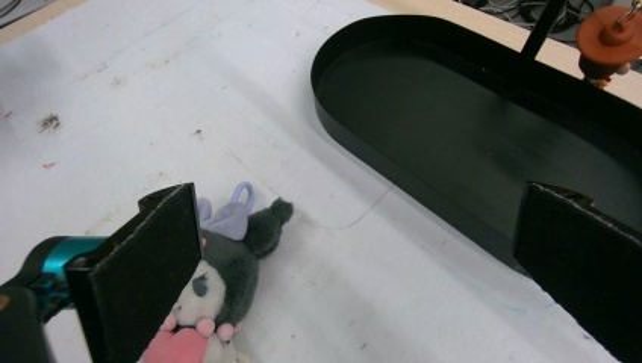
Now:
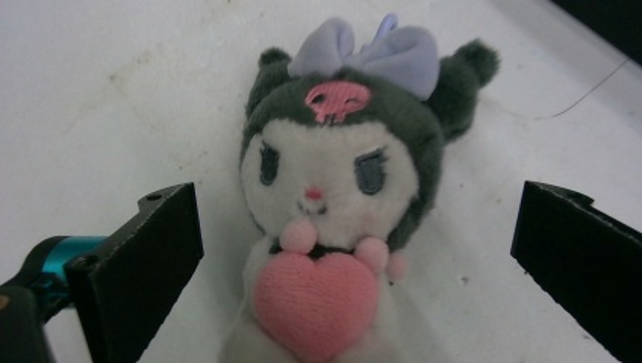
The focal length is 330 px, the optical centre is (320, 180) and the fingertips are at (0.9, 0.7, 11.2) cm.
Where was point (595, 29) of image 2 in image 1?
[374, 168]
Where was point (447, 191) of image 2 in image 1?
[284, 281]
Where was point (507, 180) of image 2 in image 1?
[320, 270]
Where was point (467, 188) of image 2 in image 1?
[296, 278]
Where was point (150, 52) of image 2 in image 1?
[111, 213]
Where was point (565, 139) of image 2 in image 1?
[355, 240]
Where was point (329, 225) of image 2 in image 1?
[183, 314]
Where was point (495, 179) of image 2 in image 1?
[313, 270]
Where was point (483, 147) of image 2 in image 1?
[307, 251]
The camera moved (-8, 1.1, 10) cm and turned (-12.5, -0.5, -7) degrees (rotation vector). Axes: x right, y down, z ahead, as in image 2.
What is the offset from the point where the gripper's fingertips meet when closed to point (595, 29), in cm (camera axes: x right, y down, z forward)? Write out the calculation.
Match in image 1: (374, 168)
Lens distortion: small
With the camera's turn undone = (374, 168) rotated by (12.5, 0.5, 7) degrees = (384, 101)
Parallax in x = 384 − 595 = -211 px
Pixels from centre = 384 − 320 = 64 px
Depth = (focal length × move right − pixels from centre × move ahead) ÷ parallax = (330 × (-8) − 64 × 10) ÷ (-211) = (-2640 − 640) ÷ (-211) = -3280 ÷ (-211) = 15.5 cm
Right of the camera = (x − centre x) × depth ÷ focal length = (595 − 320) × 15.5 ÷ 330 = 12.9 cm
Down from the camera = (y − centre y) × depth ÷ focal length = (29 − 180) × 15.5 ÷ 330 = -7.1 cm
From the fingertips = (right, down, depth) − fingertips = (12.9, -7.1, 15.5) − (0.9, 0.7, 11.2) = (12.0, -7.8, 4.3) cm
Between the fingers? no
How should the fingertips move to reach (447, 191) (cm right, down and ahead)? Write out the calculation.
Match in image 1: (284, 281)
Lens distortion: small
With the camera's turn undone = (284, 281) rotated by (12.5, 0.5, 7) degrees = (281, 201)
Parallax in x = 281 − 447 = -166 px
Pixels from centre = 281 − 320 = -39 px
Depth = (focal length × move right − pixels from centre × move ahead) ÷ parallax = (330 × (-8) − (-39) × 10) ÷ (-166) = (-2640 − (-390)) ÷ (-166) = -2250 ÷ (-166) = 13.6 cm
Right of the camera = (x − centre x) × depth ÷ focal length = (447 − 320) × 13.6 ÷ 330 = 5.2 cm
Down from the camera = (y − centre y) × depth ÷ focal length = (191 − 180) × 13.6 ÷ 330 = 0.5 cm
From the fingertips = (right, down, depth) − fingertips = (5.2, 0.5, 13.6) − (0.9, 0.7, 11.2) = (4.3, -0.2, 2.4) cm
Between the fingers? no
